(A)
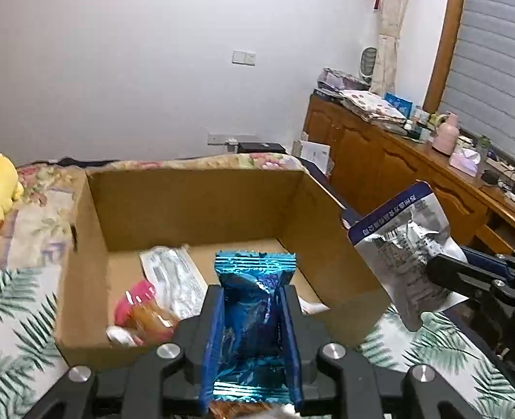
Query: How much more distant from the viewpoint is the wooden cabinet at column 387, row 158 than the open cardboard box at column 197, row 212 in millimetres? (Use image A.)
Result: 1177
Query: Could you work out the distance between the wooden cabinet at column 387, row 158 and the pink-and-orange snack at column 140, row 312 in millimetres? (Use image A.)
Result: 1618
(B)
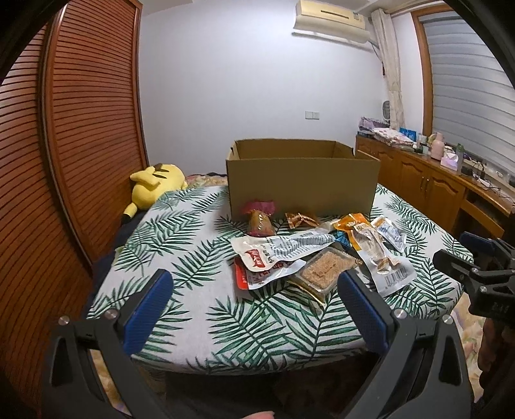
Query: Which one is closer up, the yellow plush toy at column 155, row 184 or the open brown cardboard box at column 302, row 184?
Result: open brown cardboard box
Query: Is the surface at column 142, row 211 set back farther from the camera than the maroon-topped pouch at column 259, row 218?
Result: yes
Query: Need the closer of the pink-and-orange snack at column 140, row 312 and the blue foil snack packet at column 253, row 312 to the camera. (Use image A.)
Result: blue foil snack packet
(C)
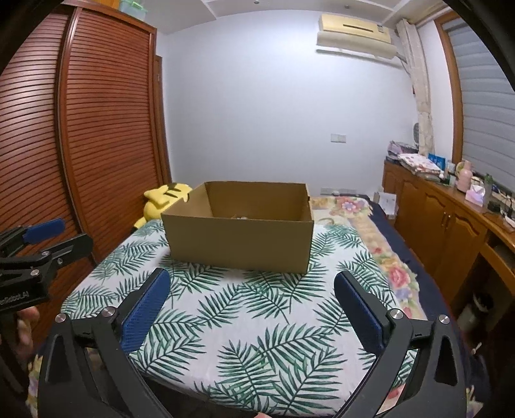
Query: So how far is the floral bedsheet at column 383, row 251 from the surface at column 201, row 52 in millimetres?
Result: 2504
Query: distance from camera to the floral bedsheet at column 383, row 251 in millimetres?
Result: 811
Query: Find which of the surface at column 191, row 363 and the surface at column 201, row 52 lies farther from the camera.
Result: surface at column 201, row 52
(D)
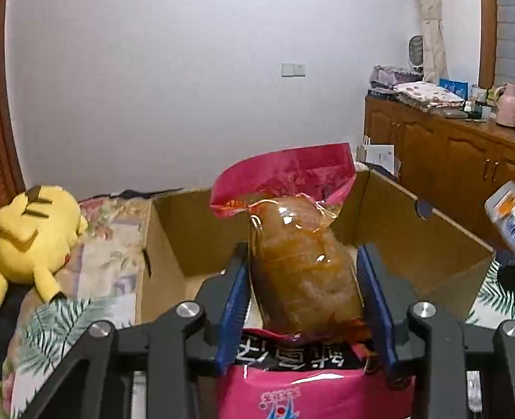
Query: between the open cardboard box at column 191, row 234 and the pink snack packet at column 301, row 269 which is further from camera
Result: open cardboard box
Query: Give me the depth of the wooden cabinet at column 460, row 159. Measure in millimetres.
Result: 1367
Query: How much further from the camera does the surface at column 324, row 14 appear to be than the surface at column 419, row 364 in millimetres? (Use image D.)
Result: 1679
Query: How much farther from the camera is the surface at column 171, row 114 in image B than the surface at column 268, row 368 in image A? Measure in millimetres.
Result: 1705
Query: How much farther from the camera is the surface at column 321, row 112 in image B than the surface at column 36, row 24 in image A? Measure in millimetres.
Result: 824
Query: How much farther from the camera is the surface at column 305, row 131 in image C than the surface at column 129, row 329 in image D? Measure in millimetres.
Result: 1840
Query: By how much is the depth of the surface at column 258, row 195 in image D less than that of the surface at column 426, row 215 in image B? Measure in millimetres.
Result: 1019
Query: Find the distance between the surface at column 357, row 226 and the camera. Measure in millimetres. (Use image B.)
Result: 298
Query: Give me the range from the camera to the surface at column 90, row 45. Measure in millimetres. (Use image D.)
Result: 1470
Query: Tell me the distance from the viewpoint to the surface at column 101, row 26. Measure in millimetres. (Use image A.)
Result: 1334
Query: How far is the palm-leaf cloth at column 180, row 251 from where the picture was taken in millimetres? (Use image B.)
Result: 307
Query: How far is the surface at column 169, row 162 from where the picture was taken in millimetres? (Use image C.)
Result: 2246
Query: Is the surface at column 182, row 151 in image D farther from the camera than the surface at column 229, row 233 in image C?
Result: yes
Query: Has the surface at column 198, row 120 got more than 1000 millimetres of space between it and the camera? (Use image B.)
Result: yes
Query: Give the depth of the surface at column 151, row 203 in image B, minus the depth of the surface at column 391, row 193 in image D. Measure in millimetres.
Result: 517
